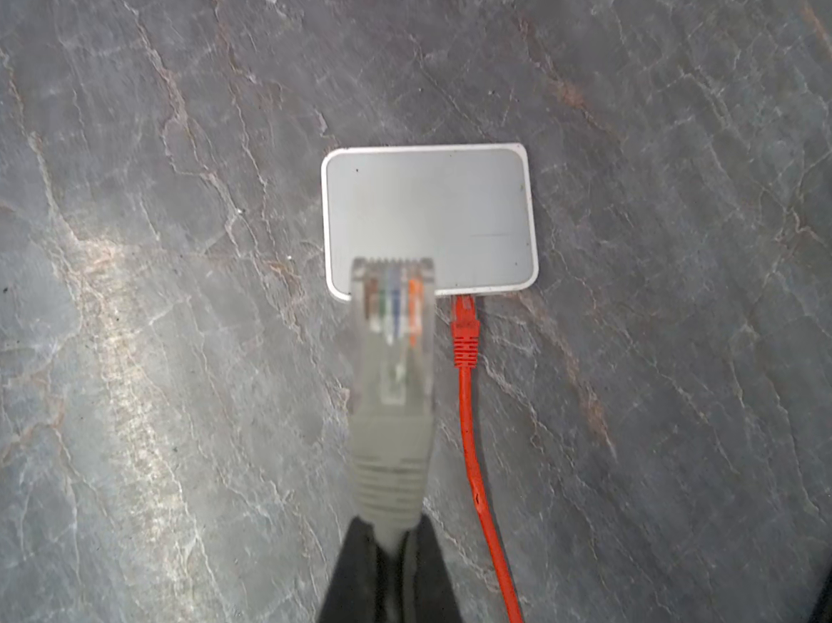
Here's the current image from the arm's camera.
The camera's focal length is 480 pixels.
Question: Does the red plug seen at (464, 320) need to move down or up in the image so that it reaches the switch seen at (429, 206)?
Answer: Up.

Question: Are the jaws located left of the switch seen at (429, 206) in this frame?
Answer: Yes.

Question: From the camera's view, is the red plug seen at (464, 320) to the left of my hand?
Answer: No.

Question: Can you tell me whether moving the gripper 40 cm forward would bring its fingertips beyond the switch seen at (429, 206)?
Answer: Yes.

